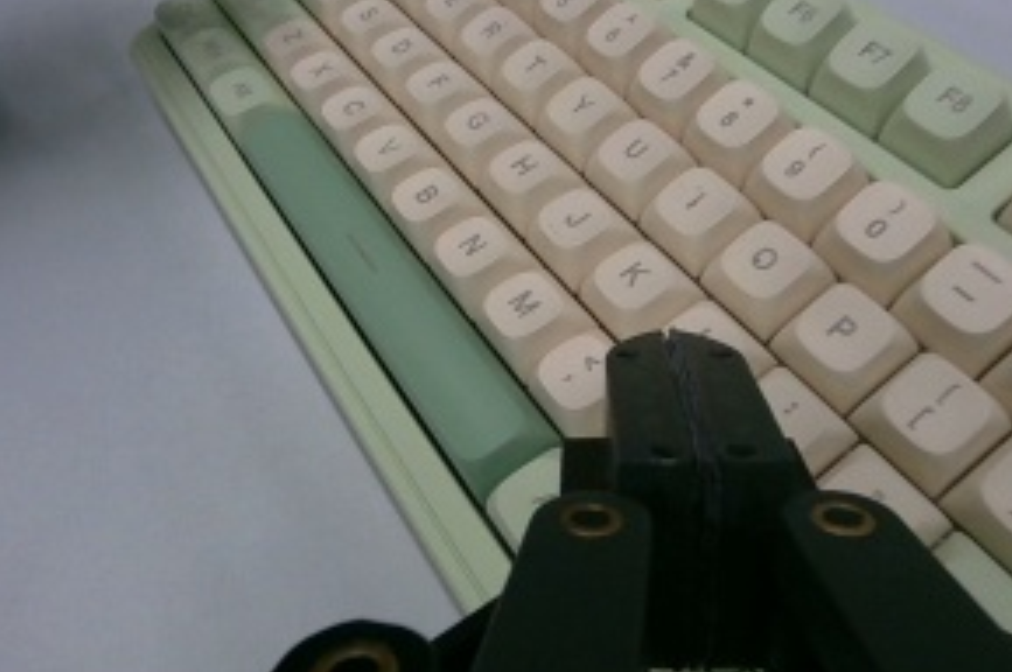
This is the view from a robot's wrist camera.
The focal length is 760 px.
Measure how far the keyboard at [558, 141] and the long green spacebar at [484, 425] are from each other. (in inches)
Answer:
2.6 inches
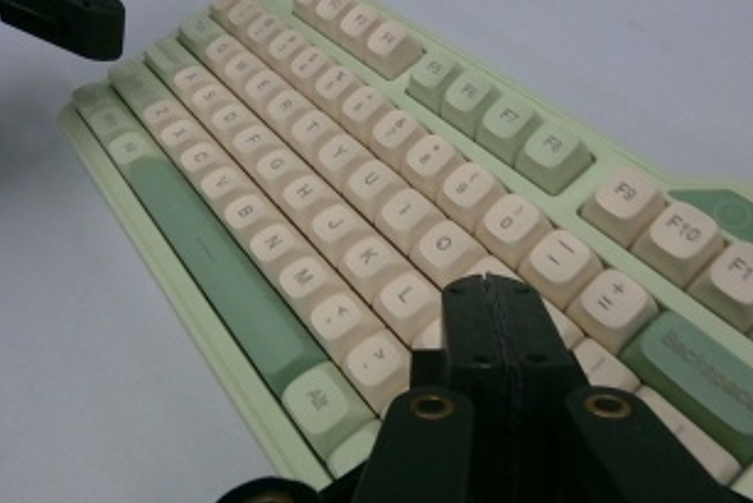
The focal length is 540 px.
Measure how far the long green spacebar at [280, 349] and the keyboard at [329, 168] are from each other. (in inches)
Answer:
2.7 inches
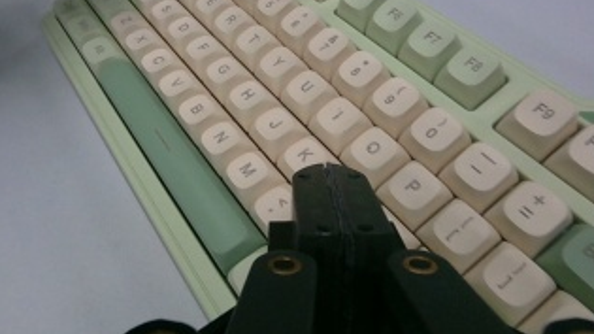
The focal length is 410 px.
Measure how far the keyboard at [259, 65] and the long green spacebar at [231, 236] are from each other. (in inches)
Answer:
3.0 inches
